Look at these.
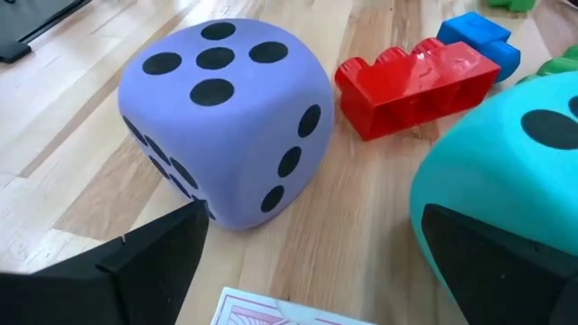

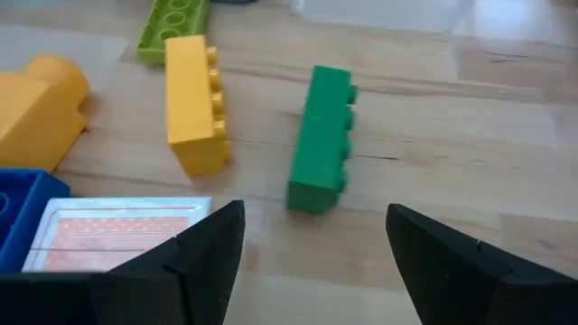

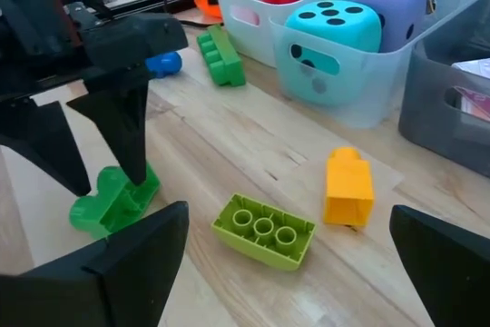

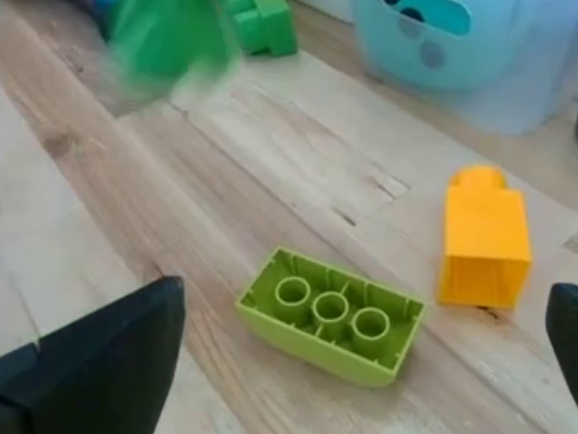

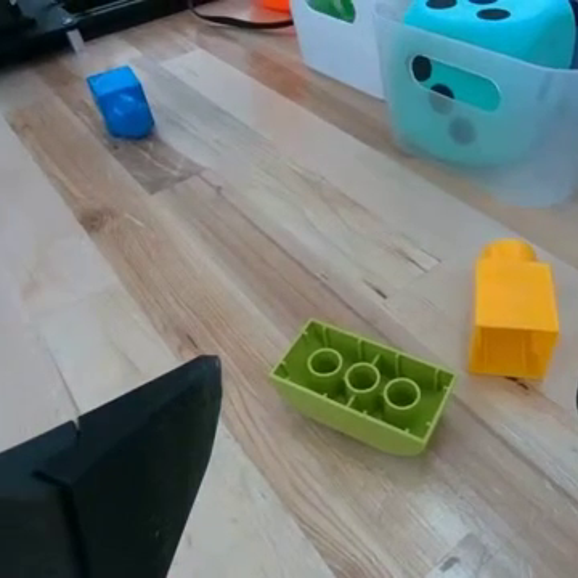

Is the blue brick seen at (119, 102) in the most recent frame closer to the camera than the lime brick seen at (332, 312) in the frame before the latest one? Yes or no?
no
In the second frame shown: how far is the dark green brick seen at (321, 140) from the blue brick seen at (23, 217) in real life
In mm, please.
121 millimeters
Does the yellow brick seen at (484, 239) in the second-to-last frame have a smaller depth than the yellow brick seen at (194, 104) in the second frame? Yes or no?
no
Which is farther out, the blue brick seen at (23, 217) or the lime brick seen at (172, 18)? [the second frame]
the lime brick
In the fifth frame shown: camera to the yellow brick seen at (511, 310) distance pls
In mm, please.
202 millimeters
